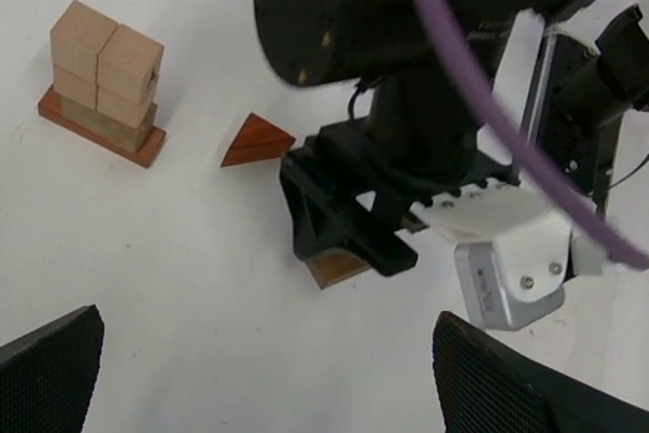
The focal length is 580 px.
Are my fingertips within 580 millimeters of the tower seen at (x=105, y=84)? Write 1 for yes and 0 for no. 1
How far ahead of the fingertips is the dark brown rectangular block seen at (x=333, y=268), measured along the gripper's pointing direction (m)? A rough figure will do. 0.16 meters
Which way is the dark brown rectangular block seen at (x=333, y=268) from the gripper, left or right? right
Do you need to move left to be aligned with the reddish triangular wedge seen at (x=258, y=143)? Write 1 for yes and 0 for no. 1
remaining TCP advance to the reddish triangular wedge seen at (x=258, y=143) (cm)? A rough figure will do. 27 centimeters
